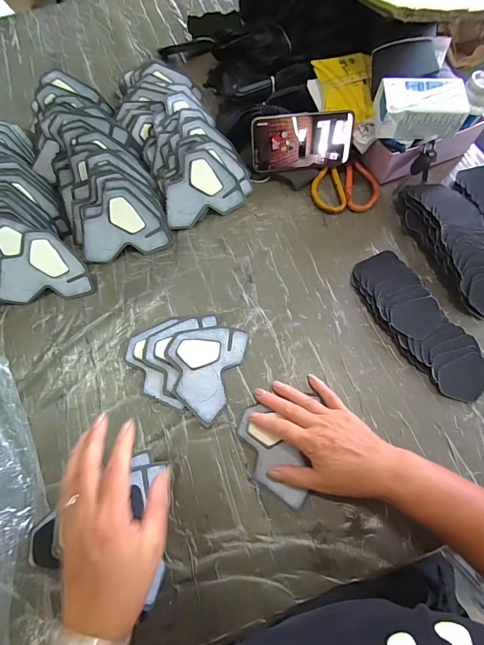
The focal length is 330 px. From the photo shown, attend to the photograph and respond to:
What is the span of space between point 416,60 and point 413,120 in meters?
0.107

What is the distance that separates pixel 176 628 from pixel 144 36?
3.239ft

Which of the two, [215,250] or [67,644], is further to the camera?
[215,250]

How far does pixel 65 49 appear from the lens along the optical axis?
0.685 m

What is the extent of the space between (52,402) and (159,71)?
0.556 meters

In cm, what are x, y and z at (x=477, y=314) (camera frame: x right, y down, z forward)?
(31.4, -1.0, 43.7)

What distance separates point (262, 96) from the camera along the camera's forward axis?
535mm

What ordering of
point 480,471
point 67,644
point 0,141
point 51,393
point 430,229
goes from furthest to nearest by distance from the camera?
point 0,141
point 430,229
point 51,393
point 480,471
point 67,644

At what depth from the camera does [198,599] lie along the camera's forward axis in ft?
1.092

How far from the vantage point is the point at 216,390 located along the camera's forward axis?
418mm

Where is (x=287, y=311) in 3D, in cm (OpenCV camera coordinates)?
(6.3, -1.6, 45.8)

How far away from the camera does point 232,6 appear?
2.313 feet

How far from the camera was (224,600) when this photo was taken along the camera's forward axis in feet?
1.094

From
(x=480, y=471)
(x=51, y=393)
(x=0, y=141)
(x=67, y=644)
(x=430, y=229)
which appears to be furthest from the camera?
(x=0, y=141)

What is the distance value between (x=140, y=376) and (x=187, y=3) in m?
0.819

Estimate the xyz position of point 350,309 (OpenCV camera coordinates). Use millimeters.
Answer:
(150, -18, 455)

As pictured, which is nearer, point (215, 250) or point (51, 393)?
point (51, 393)

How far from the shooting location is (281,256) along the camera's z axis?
49.2cm

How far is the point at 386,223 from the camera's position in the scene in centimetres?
50.3

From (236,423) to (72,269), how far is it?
1.039 feet

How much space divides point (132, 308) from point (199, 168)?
0.228 meters

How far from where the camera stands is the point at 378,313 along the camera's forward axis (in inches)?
17.26

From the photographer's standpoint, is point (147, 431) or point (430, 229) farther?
point (430, 229)
